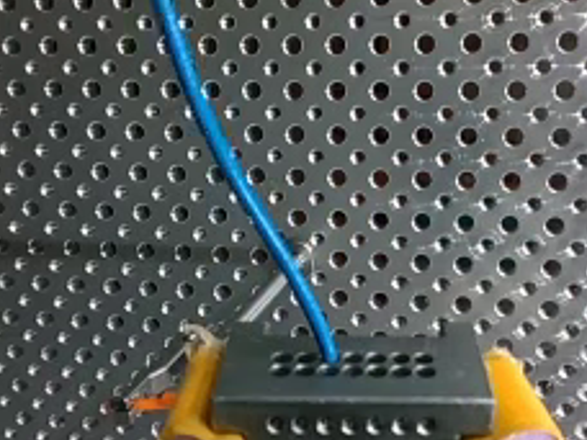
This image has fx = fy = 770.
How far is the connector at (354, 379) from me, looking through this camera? 11.1 cm.
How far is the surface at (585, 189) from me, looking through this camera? 33.7 cm.
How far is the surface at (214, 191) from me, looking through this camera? 38.1 cm.
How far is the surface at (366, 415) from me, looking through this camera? 10.7 cm.
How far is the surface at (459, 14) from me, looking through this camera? 33.5 cm.
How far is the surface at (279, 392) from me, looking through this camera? 11.0 cm.
